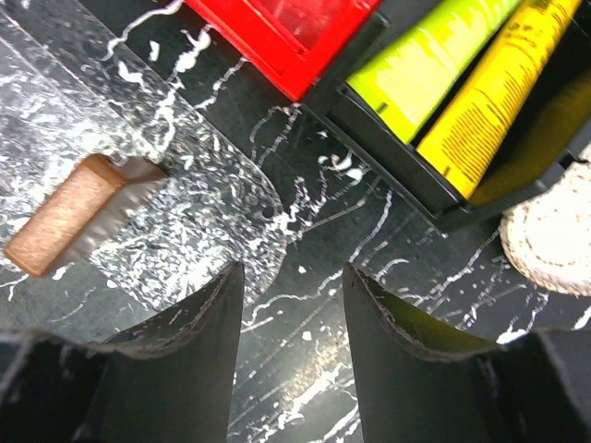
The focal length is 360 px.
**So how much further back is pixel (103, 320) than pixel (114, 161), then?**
roughly 0.083 metres

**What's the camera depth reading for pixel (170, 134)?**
roughly 0.226 metres

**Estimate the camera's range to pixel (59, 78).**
roughly 0.214 metres

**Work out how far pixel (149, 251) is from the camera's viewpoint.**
roughly 0.235 metres

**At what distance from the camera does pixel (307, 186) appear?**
roughly 0.241 metres

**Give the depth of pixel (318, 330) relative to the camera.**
roughly 0.257 metres

